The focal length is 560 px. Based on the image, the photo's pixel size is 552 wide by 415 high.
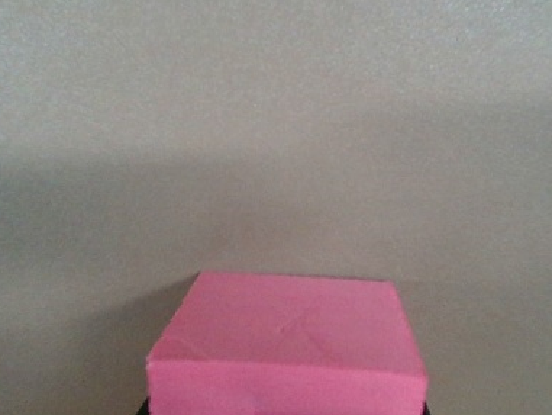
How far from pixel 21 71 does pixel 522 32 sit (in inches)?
5.58

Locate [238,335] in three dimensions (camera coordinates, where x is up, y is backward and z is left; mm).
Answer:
(-29, -129, 8)

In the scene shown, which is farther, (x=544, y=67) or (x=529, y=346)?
(x=529, y=346)

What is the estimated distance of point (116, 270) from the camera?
0.174m

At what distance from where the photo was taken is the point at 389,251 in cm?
17.1

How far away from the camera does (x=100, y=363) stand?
182 mm

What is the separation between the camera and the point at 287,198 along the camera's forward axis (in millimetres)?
168

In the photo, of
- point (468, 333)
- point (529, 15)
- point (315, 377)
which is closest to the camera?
point (315, 377)

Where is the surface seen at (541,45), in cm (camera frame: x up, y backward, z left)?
(4.7, -15.6, -7.7)

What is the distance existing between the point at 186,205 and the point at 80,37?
0.179ft

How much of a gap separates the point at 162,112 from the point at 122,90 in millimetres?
13

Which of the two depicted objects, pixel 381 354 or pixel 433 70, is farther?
pixel 433 70

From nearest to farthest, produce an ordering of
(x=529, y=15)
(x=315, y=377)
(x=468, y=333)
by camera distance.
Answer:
(x=315, y=377) → (x=529, y=15) → (x=468, y=333)

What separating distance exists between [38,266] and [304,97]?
0.094 metres

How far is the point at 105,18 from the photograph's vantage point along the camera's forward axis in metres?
0.158

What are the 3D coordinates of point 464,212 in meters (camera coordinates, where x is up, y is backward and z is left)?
(-0.002, -0.168, -0.058)

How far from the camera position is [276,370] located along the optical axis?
0.116m

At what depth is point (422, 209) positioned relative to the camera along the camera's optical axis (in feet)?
0.551

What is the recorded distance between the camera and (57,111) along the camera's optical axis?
16.4cm

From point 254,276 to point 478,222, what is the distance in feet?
0.232

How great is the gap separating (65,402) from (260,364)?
9.8 cm

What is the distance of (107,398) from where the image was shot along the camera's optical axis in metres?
0.184
